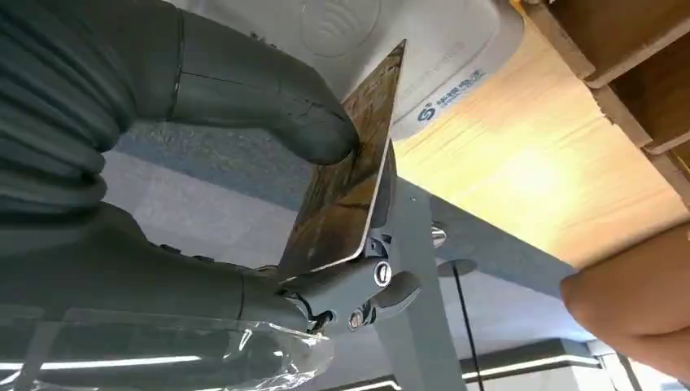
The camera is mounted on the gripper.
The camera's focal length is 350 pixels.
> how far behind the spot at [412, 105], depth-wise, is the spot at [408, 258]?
3.5 ft
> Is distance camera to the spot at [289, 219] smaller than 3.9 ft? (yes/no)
No
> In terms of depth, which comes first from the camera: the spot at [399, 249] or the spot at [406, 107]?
The spot at [406, 107]
